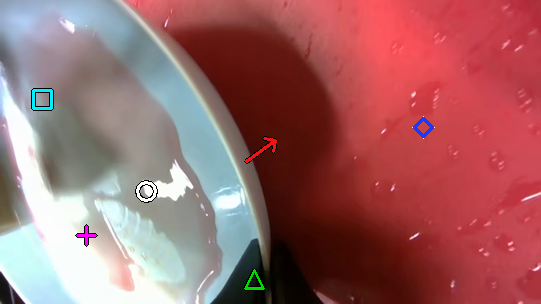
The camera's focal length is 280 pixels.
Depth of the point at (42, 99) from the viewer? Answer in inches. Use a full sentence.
The estimated depth of the point at (42, 99) from the camera is 5.1 inches.
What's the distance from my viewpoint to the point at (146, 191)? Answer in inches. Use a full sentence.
The camera is separated from the point at (146, 191) by 4.7 inches.
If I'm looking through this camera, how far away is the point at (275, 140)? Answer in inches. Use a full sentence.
The camera's distance to the point at (275, 140) comes out to 3.7 inches.
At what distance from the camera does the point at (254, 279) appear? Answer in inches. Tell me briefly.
The depth of the point at (254, 279) is 2.6 inches.
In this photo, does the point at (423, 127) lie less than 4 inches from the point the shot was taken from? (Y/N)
Y.
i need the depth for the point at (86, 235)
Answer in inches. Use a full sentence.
The point at (86, 235) lies at roughly 5.8 inches from the camera.
